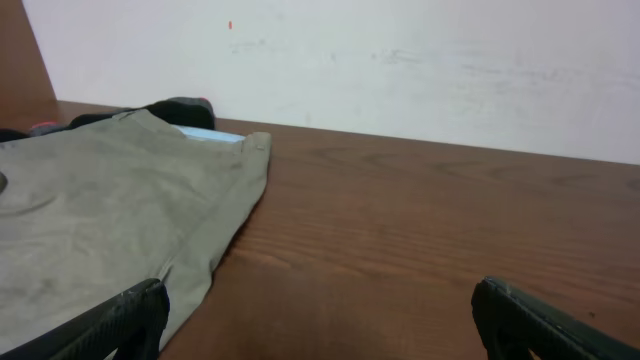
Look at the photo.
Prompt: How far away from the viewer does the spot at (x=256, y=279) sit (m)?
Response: About 0.307 meters.

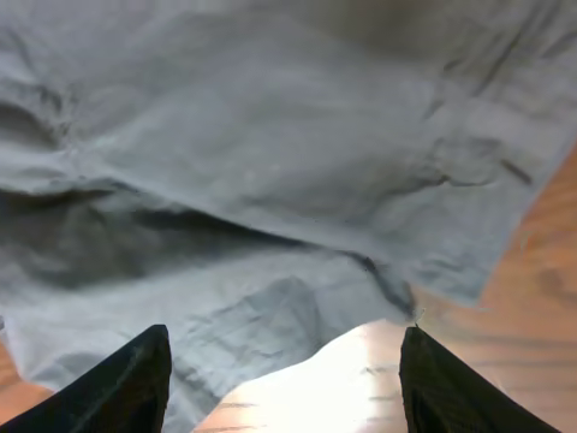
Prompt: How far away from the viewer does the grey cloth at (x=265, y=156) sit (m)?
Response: About 0.258 meters.

